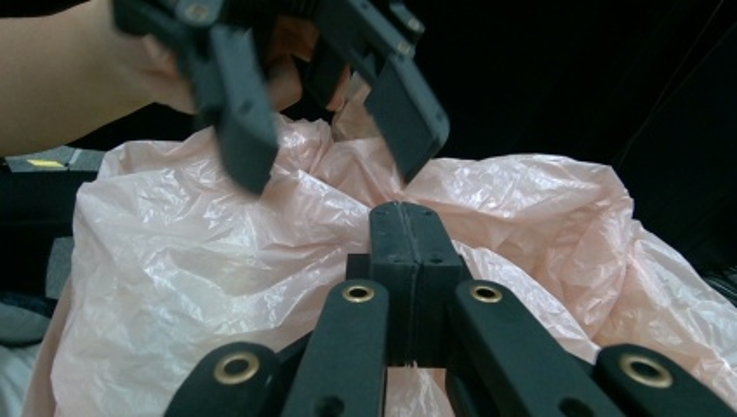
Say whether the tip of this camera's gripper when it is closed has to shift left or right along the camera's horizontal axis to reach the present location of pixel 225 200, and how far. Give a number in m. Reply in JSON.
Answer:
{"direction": "left", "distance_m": 0.071}

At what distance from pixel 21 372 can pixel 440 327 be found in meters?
0.460

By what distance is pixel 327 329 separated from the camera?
63mm

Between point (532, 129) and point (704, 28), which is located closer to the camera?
point (704, 28)

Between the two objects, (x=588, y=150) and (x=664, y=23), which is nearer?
(x=664, y=23)

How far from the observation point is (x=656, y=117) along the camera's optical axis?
1389 millimetres

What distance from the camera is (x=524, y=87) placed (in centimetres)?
143.4

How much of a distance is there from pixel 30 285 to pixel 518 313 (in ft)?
1.817

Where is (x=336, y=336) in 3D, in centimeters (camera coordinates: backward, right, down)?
(-6.1, -0.5, 2.1)

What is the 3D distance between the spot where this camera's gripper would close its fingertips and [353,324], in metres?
0.051

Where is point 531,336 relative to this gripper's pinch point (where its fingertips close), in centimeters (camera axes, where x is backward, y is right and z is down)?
(5.1, 1.8, 1.4)

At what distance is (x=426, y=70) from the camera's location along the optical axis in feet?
4.232

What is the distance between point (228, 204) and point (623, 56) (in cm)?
166.2

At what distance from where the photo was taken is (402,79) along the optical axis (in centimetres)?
12.1

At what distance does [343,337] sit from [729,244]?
2.205 meters

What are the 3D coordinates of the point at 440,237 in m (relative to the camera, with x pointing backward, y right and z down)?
(-0.093, 0.018, 0.007)

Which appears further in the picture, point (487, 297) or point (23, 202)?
point (23, 202)

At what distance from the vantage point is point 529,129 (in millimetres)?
1585

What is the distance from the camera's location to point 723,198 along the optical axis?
1.354m

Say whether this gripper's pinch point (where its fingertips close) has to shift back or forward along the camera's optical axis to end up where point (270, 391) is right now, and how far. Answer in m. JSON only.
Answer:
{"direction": "back", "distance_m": 0.058}

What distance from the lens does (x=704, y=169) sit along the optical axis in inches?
53.47

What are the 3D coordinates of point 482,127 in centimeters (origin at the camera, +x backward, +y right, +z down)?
(-152.5, 46.3, -32.5)

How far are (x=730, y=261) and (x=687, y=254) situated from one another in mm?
394

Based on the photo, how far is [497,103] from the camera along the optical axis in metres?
1.457

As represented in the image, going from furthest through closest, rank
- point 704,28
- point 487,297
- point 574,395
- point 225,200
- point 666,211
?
point 666,211 > point 704,28 > point 225,200 > point 487,297 > point 574,395

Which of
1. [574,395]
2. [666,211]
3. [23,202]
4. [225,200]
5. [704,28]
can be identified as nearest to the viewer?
[574,395]

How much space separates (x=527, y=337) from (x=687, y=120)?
5.660 feet
